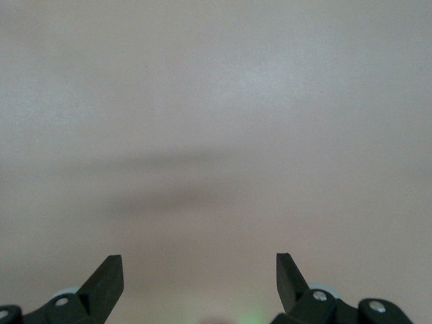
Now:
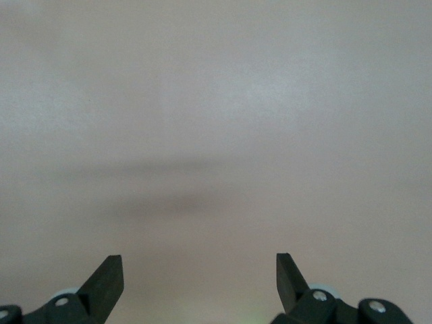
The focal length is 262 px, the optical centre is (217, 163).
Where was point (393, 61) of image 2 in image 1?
[393, 43]
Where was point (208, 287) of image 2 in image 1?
[207, 280]
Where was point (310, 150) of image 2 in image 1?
[307, 139]
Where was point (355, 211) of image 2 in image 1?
[354, 200]
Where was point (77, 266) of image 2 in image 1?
[74, 262]
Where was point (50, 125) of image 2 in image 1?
[39, 120]
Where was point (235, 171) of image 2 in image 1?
[231, 162]
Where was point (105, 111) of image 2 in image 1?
[95, 105]
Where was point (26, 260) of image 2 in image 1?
[23, 258]
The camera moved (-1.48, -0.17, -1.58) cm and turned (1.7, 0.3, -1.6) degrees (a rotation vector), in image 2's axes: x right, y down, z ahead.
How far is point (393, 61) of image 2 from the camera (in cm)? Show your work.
Match in image 1: (393, 43)
Lens distortion: small
Without the rotation = (393, 43) rotated by (-1.7, -0.3, 1.6) degrees = (392, 58)
Shift in y = 58 - 61 = -3 px, too small to triangulate
Depth ≈ 56.7 cm
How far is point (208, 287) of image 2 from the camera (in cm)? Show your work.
Match in image 1: (207, 280)
Lens distortion: small
Without the rotation = (207, 280) rotated by (-1.7, -0.3, 1.6) degrees = (202, 289)
Shift in x = 202 - 208 = -6 px, too small to triangulate
Depth ≈ 66.2 cm
